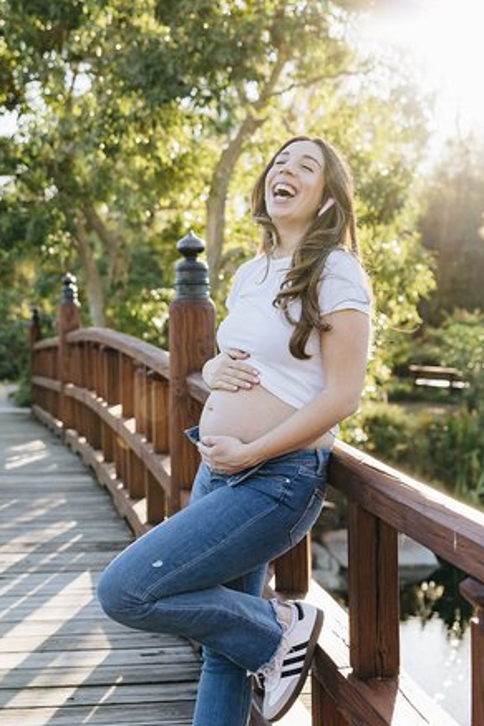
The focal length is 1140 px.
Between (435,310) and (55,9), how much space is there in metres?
17.0

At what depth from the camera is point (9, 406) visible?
720 inches

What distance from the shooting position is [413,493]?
1893 mm

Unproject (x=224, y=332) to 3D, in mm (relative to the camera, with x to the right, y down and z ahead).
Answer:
(-36, -63, 2340)

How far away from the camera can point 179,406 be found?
393 cm

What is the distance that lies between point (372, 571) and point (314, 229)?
68 cm

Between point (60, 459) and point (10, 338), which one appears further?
point (10, 338)

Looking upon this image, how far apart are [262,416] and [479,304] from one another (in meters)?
26.6

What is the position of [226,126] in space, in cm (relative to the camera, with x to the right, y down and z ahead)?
(-16, -238, 1163)

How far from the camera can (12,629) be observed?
3968mm

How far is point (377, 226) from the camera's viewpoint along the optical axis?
490 inches

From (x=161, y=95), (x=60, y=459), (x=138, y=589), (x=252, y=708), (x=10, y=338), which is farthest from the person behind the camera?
(x=10, y=338)

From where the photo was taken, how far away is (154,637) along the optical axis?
391 cm

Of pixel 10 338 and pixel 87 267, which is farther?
pixel 10 338

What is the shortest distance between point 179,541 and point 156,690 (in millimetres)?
1397

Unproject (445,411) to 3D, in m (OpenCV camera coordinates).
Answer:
(3.00, 0.72, 16.86)

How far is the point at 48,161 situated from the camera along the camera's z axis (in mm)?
13773

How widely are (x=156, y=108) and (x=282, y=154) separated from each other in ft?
30.9

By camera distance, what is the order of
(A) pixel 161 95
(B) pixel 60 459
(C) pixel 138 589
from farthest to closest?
(A) pixel 161 95, (B) pixel 60 459, (C) pixel 138 589

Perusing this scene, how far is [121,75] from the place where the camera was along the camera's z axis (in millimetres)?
11697

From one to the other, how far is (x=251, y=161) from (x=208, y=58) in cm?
364

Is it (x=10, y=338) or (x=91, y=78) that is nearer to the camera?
(x=91, y=78)

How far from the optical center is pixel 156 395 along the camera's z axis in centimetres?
479
